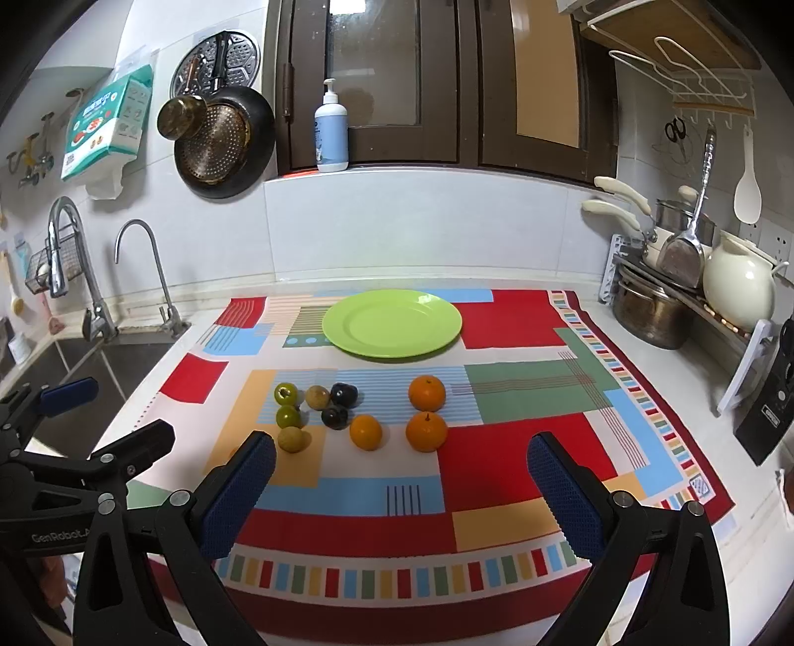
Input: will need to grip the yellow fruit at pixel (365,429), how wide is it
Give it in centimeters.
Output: ~3.1cm
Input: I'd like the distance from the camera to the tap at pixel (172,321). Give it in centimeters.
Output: ~48.5cm
